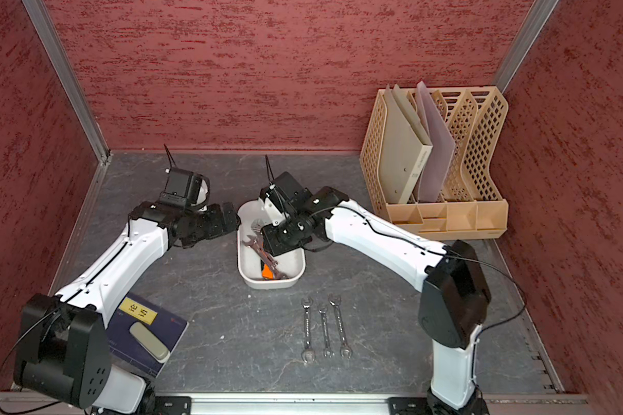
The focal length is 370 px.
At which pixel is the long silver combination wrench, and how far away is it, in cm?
(307, 356), 83.1 cm
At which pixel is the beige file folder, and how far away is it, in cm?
(406, 154), 86.5 cm
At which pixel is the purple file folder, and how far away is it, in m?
(432, 182), 1.008 m
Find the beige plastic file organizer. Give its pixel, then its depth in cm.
(470, 203), 99.5 cm
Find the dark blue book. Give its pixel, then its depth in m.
(164, 327), 0.866 m
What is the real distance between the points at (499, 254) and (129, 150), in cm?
118.2
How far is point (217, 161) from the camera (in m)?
1.210
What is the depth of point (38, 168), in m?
0.924
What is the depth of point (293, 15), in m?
0.905
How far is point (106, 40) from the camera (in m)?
0.968
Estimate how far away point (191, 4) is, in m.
0.887
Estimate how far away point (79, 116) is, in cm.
111.5
